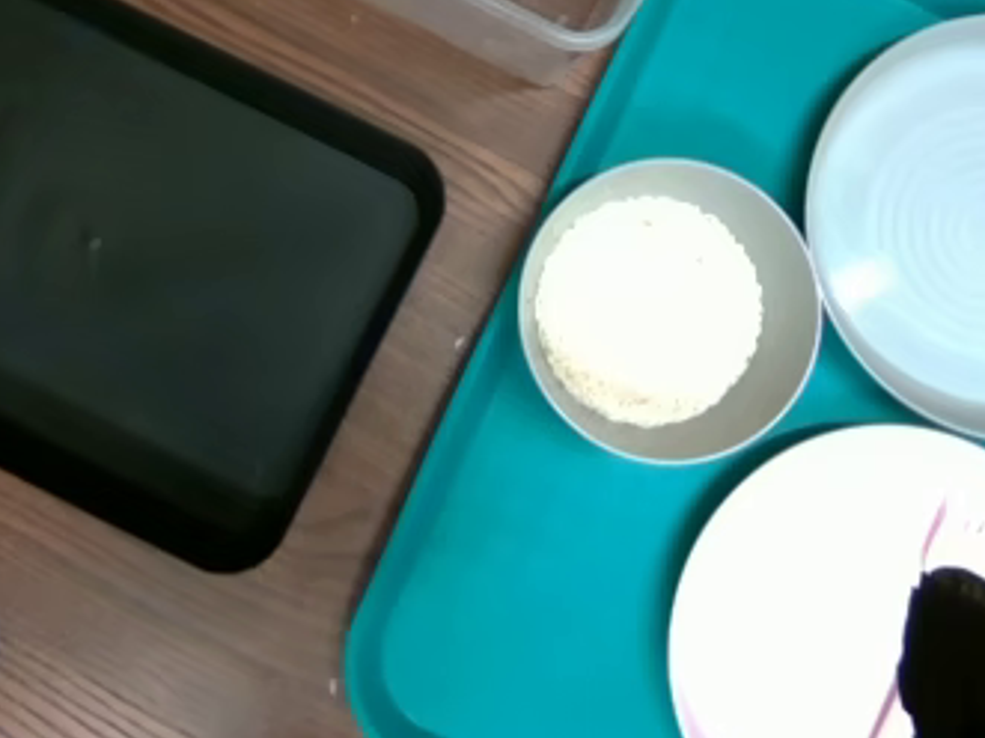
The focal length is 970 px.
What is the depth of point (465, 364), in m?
0.422
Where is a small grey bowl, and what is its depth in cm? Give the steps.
Location: (674, 177)
Edge pixels: (669, 159), (669, 462)
Apparent span = 462 - 159 = 303 px
Actual span: about 12.3 cm
Distance from the camera = focal length * actual span / apparent span = 970 * 12.3 / 303 = 39.4 cm
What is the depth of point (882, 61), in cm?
42.0
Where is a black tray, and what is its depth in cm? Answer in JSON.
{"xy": [40, 221], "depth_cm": 41.9}
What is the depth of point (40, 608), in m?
0.407
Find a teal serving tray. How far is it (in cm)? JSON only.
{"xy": [510, 691], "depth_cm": 40.9}
